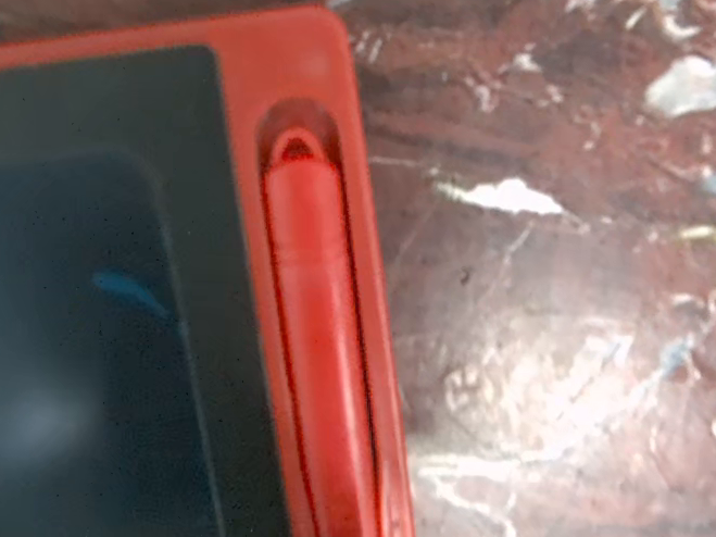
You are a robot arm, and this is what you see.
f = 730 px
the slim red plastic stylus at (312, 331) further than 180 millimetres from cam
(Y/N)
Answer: N
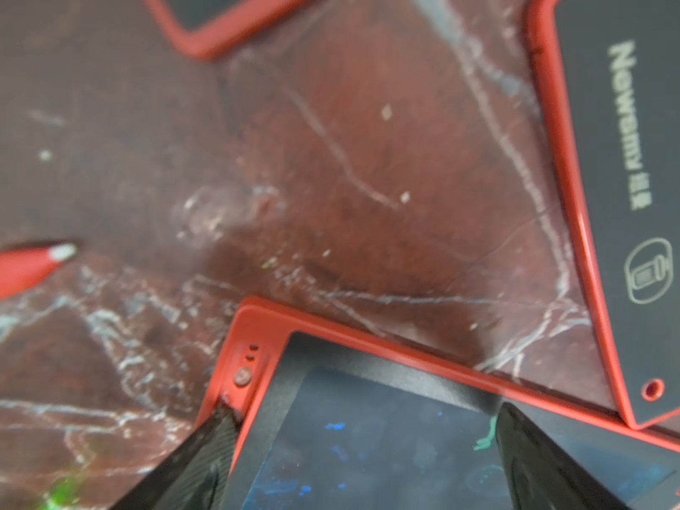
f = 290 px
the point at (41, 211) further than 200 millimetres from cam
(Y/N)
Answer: N
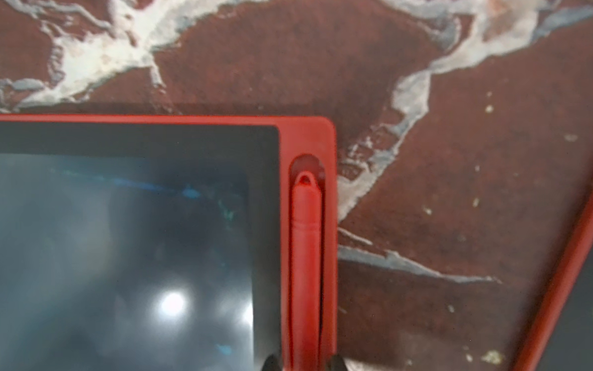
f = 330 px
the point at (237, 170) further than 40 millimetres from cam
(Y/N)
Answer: Y
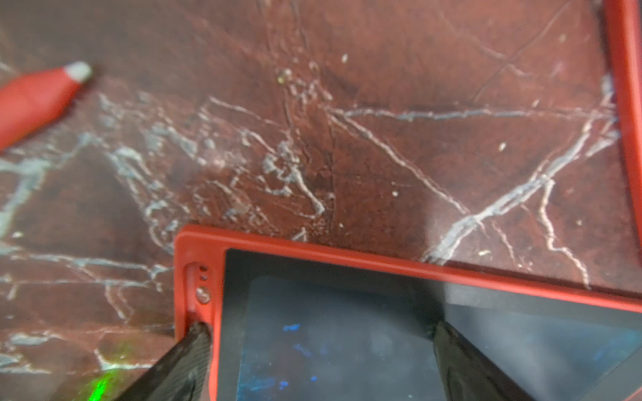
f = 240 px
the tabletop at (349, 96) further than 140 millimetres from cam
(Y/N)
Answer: N
